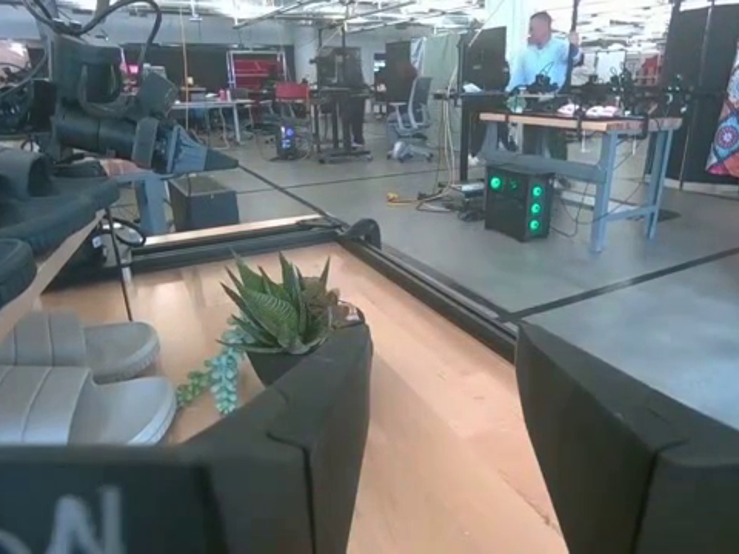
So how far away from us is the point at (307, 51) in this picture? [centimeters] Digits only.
517
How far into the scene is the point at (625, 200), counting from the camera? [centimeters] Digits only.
378
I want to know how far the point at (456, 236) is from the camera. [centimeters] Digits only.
392
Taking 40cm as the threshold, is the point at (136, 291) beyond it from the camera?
yes
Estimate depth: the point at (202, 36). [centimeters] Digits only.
493
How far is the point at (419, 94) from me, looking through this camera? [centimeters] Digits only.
506
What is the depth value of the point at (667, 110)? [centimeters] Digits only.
332
